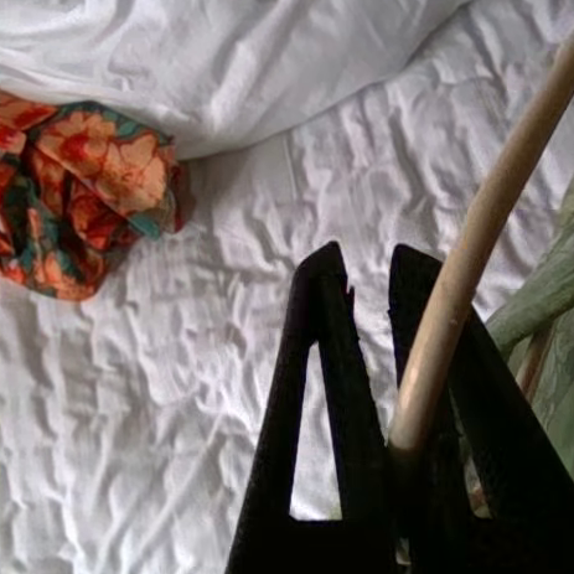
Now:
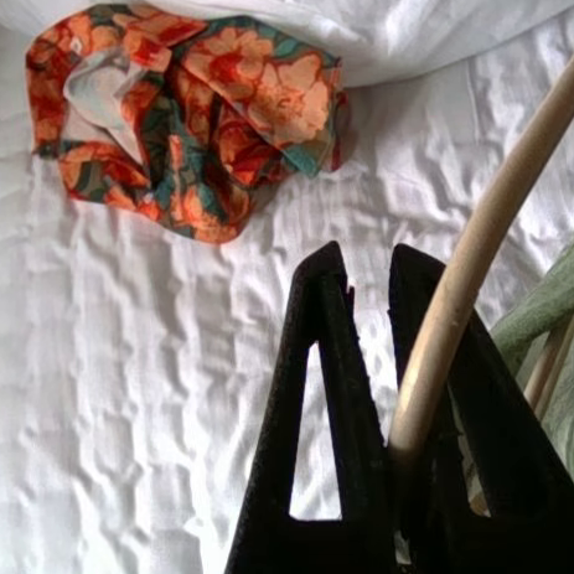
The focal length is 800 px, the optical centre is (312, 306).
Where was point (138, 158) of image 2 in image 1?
[2, 228]
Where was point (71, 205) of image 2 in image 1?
out of view
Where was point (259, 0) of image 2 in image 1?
[101, 89]
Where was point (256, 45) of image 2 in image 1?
[100, 127]
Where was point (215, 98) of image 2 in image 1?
[66, 175]
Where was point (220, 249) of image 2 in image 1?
[80, 306]
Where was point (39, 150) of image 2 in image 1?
out of view
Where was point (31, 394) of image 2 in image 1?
out of view
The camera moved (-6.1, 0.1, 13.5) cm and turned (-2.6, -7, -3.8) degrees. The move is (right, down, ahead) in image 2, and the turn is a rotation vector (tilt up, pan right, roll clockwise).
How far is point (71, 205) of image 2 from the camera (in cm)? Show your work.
Same point in image 1: out of view, so can't triangulate
Estimated depth ≈ 96.8 cm
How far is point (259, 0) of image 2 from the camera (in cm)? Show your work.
Same point in image 1: (101, 89)
Lens distortion: small
With the camera's turn undone = (101, 89) rotated by (2.6, 7, 3.8) degrees = (216, 45)
Disparity in y = 45 - 0 = 45 px
Pixels from centre = 45 - 306 = -261 px
Depth = (focal length · move down - pixels from centre · move ahead) / disparity = (800 · 0.1 - (-261) · 13.5) / 45 = (80 - (-3523.5)) / 45 = 3603.5 / 45 = 80.1 cm
